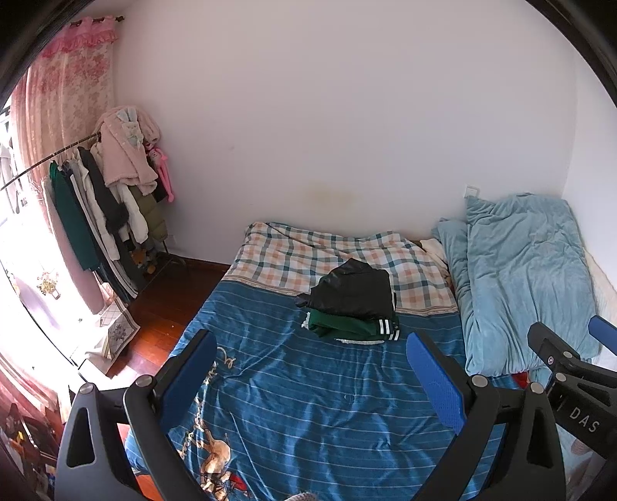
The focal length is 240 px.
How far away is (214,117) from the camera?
1.17m

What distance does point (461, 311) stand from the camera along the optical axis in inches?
36.21

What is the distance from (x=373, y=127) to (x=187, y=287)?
175.6 centimetres

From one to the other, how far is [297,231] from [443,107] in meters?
1.13

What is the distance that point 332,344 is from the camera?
854 millimetres

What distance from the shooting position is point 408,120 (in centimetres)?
96.5

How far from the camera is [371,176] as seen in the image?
1211 millimetres

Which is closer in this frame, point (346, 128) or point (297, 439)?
point (297, 439)

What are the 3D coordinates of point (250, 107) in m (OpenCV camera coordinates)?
(-0.330, -0.881, 1.101)

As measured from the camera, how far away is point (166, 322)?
1474 mm

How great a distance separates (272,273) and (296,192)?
515 millimetres

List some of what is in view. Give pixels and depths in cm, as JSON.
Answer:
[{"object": "stack mid-bed", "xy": [309, 404], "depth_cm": 66.6}]

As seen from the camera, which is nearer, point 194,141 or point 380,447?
point 380,447

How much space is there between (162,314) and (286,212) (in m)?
1.20

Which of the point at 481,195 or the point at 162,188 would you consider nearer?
the point at 481,195

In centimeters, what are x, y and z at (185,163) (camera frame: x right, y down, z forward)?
(-87.7, -70.9, 141.3)

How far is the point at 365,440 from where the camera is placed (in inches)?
22.16

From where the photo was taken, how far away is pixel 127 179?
3.670ft
